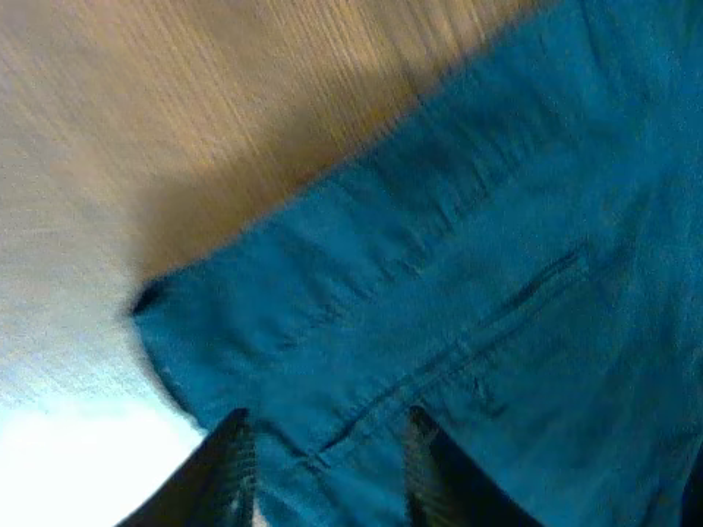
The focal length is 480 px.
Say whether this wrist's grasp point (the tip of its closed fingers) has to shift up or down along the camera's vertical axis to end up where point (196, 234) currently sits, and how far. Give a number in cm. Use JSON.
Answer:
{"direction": "up", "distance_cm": 4.3}

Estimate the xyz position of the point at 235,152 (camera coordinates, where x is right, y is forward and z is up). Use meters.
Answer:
(-0.037, 0.151, 0.035)

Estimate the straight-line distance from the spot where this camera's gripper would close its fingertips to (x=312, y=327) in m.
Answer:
0.08

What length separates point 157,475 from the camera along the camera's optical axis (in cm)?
18.0

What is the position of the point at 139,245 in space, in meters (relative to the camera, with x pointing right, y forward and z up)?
(-0.068, 0.150, 0.006)

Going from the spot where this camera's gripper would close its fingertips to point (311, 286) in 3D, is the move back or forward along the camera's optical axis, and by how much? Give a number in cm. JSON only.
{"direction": "forward", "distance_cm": 7.7}

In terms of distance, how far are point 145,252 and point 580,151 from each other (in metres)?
0.17

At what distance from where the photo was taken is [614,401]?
0.822 feet

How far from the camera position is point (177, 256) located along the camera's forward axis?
0.510ft

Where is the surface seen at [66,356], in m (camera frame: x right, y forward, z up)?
(-0.094, 0.153, -0.031)

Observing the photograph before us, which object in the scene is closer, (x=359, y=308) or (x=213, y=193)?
(x=213, y=193)

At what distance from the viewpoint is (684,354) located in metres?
0.26

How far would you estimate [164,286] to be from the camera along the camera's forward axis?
15.6 centimetres

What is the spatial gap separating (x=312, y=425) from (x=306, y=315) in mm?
48

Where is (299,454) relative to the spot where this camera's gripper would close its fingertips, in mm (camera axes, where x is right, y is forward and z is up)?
(-17, 98, -44)

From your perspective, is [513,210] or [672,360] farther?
[672,360]

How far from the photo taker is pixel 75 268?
0.14 meters

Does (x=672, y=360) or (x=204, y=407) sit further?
(x=672, y=360)

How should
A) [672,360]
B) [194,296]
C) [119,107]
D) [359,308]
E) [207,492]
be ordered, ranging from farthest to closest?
[672,360] → [359,308] → [194,296] → [119,107] → [207,492]

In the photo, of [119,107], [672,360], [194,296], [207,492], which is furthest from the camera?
[672,360]

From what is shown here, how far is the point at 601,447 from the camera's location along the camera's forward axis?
10.00 inches

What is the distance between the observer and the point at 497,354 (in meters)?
0.21

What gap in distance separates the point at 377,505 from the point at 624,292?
154mm

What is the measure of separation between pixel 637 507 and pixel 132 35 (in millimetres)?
336

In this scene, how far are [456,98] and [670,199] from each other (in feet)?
0.41

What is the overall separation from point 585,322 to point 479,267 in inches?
2.85

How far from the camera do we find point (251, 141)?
0.498 ft
